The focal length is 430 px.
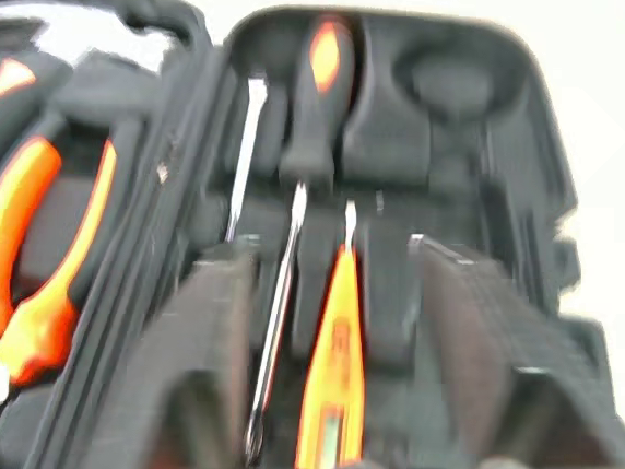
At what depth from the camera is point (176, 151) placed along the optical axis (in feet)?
0.540

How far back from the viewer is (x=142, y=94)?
0.183 m

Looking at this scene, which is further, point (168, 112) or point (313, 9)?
point (313, 9)

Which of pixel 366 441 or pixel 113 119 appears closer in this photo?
pixel 366 441

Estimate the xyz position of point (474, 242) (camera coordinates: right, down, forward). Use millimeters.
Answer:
(61, 3, 164)

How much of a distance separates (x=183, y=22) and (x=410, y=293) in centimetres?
16.8

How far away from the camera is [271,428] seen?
0.425ft

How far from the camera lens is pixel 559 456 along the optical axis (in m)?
0.091

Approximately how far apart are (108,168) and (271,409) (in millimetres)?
106

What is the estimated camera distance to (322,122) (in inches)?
6.91

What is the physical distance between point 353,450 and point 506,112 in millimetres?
146

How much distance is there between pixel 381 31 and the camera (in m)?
0.205

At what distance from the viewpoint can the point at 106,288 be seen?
0.447 feet

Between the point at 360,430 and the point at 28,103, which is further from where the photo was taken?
the point at 28,103

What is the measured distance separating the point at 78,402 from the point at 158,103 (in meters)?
0.121

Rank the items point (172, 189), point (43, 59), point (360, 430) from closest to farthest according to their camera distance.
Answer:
point (360, 430) → point (172, 189) → point (43, 59)

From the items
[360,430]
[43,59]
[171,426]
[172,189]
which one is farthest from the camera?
[43,59]

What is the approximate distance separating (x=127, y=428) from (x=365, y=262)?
0.089 meters

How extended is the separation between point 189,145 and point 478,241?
0.383 ft

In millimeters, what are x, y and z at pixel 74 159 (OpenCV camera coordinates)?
(-100, -32, 175)

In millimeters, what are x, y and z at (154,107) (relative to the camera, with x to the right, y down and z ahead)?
(-67, -54, 179)

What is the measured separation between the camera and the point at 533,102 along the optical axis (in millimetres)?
179

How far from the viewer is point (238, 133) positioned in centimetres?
18.1
